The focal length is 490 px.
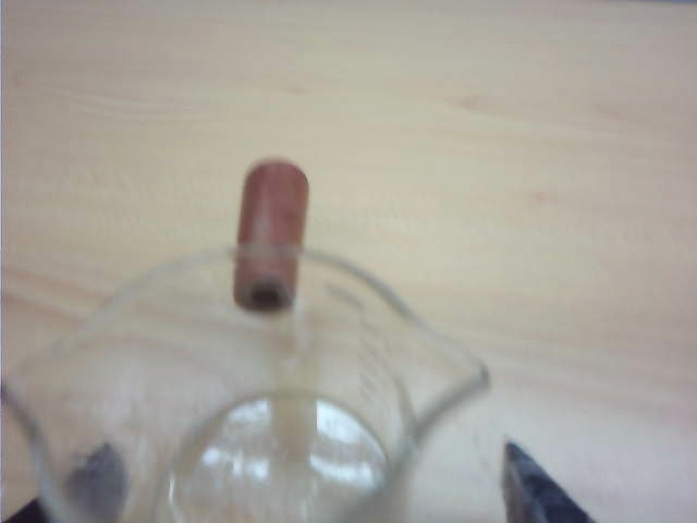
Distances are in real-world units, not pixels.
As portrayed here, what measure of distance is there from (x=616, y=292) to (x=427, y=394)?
77 mm

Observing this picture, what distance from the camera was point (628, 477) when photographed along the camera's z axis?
120 millimetres

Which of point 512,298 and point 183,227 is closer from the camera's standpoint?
point 512,298

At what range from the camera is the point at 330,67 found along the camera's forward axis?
29.5 centimetres

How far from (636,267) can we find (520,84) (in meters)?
0.145

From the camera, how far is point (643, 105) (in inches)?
10.23

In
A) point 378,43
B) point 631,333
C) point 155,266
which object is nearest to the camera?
point 631,333

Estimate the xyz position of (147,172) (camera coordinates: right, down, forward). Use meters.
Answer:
(-0.089, -0.038, 0.214)

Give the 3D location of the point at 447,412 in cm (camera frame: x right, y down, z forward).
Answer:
(2.5, 4.1, 13.2)

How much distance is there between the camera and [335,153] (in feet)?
0.742

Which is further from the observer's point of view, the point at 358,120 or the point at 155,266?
the point at 358,120

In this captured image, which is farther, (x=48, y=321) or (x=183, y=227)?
(x=183, y=227)

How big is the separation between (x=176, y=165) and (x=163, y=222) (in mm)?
40

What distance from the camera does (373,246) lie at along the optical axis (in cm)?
18.0

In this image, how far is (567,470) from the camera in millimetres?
122

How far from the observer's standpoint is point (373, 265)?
0.173m

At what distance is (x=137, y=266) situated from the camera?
0.173 m

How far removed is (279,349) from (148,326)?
0.134ft

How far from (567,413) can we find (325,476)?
66mm

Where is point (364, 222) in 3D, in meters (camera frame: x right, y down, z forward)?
(0.004, -0.014, 0.190)

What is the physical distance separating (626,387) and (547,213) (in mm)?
78

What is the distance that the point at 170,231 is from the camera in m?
0.187

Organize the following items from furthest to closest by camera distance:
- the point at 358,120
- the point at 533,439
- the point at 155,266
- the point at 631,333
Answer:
the point at 358,120 > the point at 155,266 > the point at 631,333 > the point at 533,439
